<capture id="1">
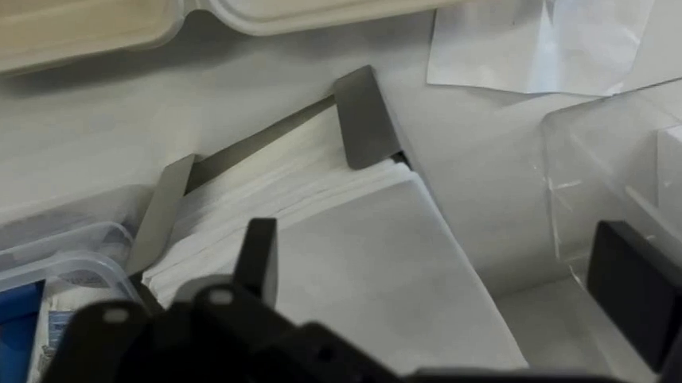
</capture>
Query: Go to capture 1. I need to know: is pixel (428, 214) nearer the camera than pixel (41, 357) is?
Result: Yes
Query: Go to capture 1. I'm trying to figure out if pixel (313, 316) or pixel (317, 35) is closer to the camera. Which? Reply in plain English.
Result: Pixel (313, 316).
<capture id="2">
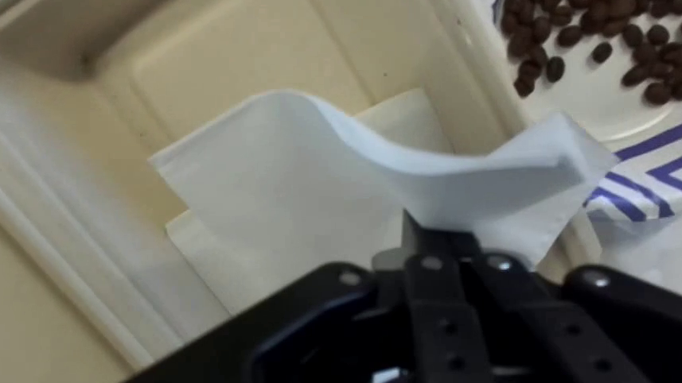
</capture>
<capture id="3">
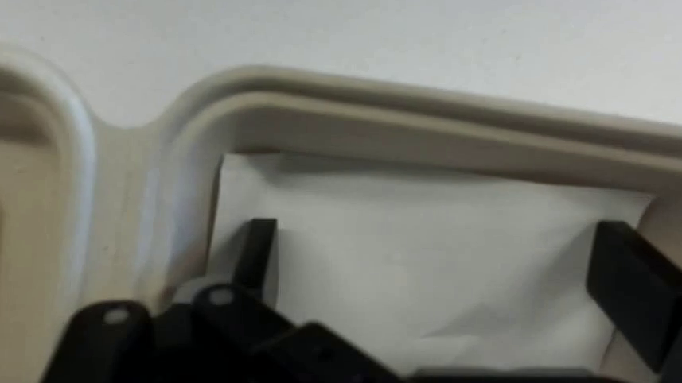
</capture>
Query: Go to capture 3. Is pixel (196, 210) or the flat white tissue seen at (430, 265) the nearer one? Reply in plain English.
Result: pixel (196, 210)
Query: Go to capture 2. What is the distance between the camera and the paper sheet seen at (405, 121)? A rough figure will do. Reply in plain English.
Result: I'd say 9 inches.
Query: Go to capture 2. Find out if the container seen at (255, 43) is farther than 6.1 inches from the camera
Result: Yes
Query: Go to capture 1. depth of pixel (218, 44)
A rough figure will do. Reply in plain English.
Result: 12 inches.
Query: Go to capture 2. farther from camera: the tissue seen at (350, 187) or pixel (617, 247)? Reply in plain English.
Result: Farther: pixel (617, 247)
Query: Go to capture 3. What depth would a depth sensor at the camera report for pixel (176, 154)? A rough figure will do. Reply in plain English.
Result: The depth is 5 inches.
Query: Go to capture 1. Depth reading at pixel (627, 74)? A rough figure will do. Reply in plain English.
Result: 14 inches from the camera.
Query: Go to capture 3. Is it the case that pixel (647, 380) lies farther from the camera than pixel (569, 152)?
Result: Yes
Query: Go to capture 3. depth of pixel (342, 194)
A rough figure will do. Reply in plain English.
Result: It's 6 inches away.
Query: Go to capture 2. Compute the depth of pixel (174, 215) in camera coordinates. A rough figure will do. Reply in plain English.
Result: Roughly 10 inches from the viewpoint.
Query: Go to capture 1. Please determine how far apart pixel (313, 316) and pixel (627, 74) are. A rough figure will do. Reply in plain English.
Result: 9 inches or so.
